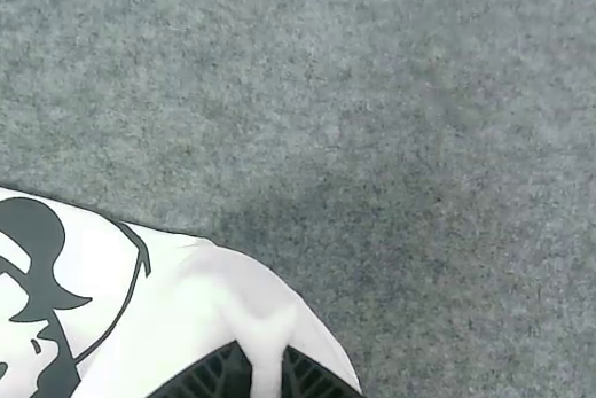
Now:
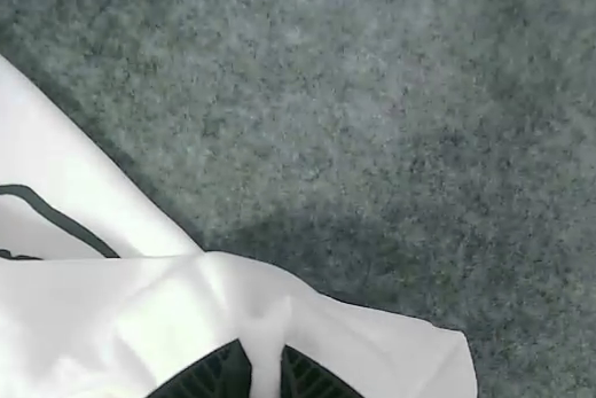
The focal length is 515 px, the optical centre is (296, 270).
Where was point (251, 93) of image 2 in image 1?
[34, 157]
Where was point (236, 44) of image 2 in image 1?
[14, 128]
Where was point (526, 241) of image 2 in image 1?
[265, 206]
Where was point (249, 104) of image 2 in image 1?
[34, 165]
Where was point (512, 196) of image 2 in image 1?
[245, 179]
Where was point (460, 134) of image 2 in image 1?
[193, 148]
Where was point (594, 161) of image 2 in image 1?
[295, 142]
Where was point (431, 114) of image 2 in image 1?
[168, 139]
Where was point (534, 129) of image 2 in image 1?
[245, 131]
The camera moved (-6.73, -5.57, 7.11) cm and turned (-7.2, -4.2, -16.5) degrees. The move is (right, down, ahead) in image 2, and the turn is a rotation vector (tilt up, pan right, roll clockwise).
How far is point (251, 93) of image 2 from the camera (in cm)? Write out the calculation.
Match in image 1: (34, 157)
Lens distortion: small
Without the rotation = (34, 157) rotated by (7.2, 4.2, 16.5) degrees = (121, 26)
Shift in x = 121 - 251 = -130 px
Pixels from centre = 121 - 296 = -175 px
Depth = (focal length × move right - pixels from centre × move ahead) / shift = (515 × (-6.73) - (-175) × 7.11) / (-130) = (-3465.95 - (-1244.25)) / (-130) = -2221.7 / (-130) = 17.1 cm
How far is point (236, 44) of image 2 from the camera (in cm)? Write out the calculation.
Match in image 1: (14, 128)
Lens distortion: small
Without the rotation = (14, 128) rotated by (7.2, 4.2, 16.5) degrees = (109, -9)
Shift in x = 109 - 236 = -127 px
Pixels from centre = 109 - 296 = -187 px
Depth = (focal length × move right - pixels from centre × move ahead) / shift = (515 × (-6.73) - (-187) × 7.11) / (-127) = (-3465.95 - (-1329.57)) / (-127) = -2136.38 / (-127) = 16.8 cm
